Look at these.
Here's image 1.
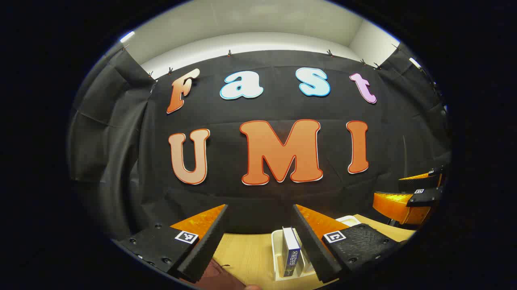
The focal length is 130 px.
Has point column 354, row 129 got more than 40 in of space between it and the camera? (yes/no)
No.

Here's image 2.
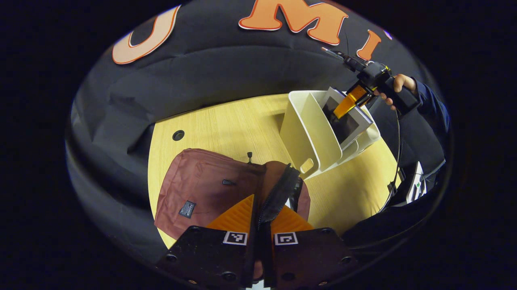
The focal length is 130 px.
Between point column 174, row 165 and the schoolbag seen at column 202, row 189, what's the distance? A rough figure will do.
About 4 in.

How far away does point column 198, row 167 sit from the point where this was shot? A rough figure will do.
I'd estimate 12 in.

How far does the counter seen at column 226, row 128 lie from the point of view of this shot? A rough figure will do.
Depth: 19 in.

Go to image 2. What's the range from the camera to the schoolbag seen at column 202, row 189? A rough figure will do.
Roughly 11 in from the viewpoint.

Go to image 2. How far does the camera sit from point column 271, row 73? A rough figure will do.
Depth: 16 in.

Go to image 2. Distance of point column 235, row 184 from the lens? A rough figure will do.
Around 12 in.

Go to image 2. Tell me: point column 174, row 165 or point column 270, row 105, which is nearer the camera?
Point column 174, row 165 is in front.

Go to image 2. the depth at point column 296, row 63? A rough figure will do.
It's about 14 in away.

